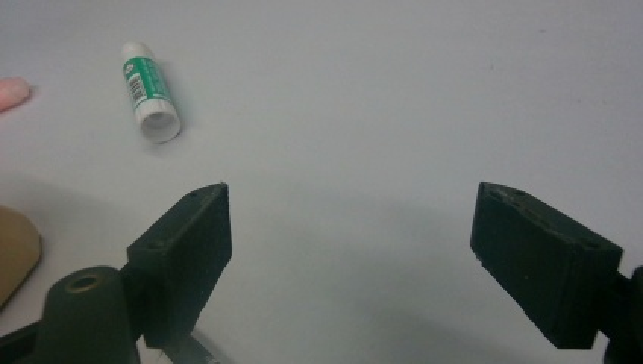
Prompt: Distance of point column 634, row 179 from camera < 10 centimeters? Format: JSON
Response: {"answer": false}

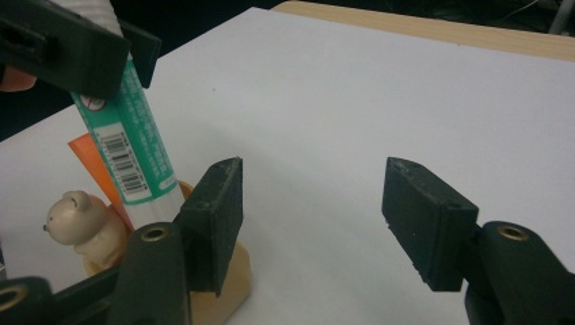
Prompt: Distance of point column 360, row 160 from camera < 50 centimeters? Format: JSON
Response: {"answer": true}

